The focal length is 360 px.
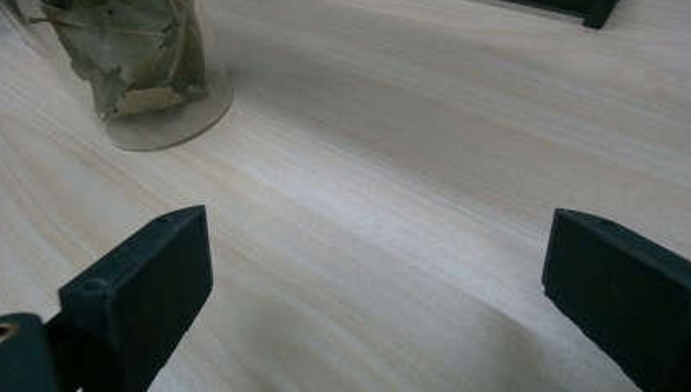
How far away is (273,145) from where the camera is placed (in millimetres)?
158

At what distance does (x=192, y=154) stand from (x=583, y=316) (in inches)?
5.88

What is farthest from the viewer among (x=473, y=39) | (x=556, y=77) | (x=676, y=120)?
(x=473, y=39)

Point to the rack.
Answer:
(596, 9)

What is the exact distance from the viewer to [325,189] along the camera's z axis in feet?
0.46

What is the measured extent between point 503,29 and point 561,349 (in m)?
0.18

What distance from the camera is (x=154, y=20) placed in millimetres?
132

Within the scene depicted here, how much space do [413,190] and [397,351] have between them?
0.06 meters

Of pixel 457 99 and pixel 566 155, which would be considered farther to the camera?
pixel 457 99

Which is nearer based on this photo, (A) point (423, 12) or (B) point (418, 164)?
(B) point (418, 164)

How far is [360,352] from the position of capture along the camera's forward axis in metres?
0.10

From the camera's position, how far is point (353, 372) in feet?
0.33

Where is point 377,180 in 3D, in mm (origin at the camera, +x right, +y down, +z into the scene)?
(12, -6, 142)

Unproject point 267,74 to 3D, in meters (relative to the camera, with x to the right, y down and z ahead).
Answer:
(-0.042, -0.065, 0.192)

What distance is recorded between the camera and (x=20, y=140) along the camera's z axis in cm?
17.1

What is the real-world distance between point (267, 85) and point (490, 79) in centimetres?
11.2

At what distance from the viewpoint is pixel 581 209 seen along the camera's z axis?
12.8 centimetres

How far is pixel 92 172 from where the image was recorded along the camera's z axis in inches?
6.09
